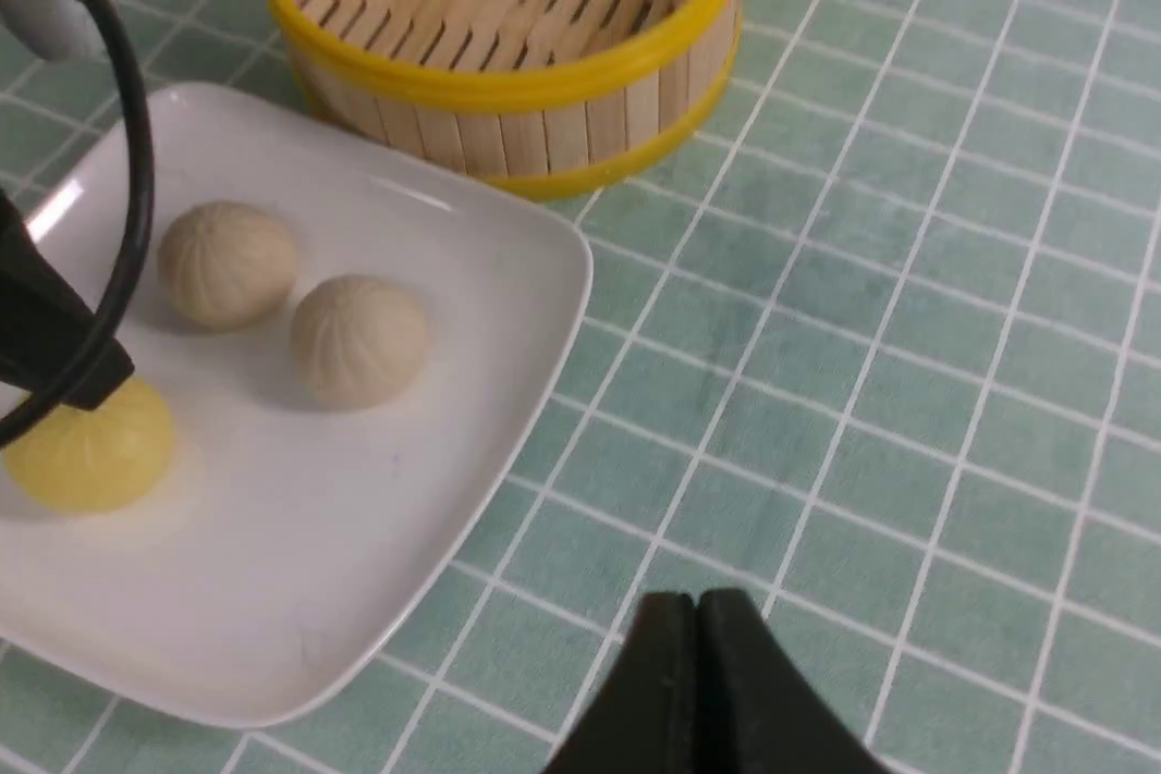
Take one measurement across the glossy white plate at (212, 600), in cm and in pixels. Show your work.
Real size ≈ 24.7 cm
Opposite edges: (103, 685), (402, 156)
Size in pixels = sqrt((402 - 103)^2 + (685 - 156)^2) = 608 px
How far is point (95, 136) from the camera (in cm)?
49.5
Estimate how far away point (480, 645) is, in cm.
36.3
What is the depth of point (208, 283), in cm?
38.5
